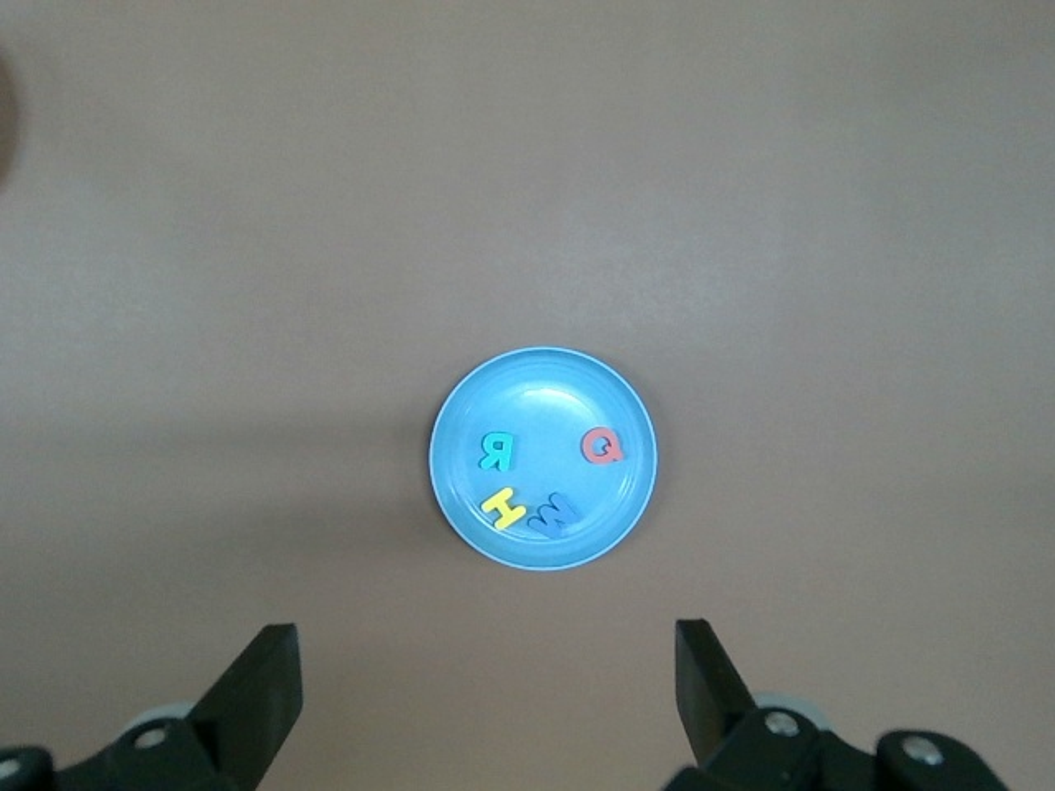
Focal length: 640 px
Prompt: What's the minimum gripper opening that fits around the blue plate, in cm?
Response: It measures about 19.7 cm.

